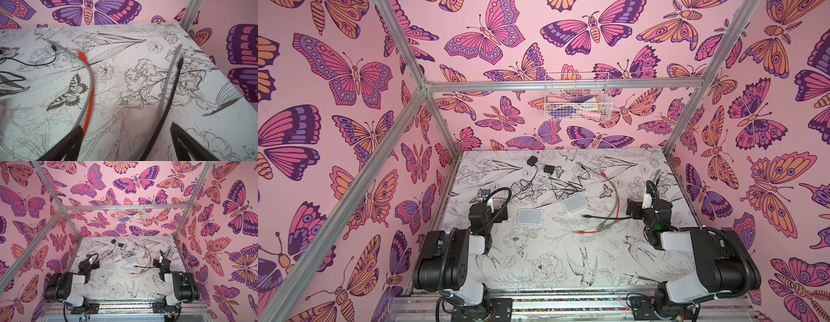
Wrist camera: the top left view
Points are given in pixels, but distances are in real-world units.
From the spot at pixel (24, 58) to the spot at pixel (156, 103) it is 14.8 inches.
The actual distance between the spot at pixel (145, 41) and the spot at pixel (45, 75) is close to 11.7 inches.
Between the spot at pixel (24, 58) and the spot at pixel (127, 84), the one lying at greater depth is the spot at pixel (24, 58).
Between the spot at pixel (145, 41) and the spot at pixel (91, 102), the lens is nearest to the spot at pixel (91, 102).
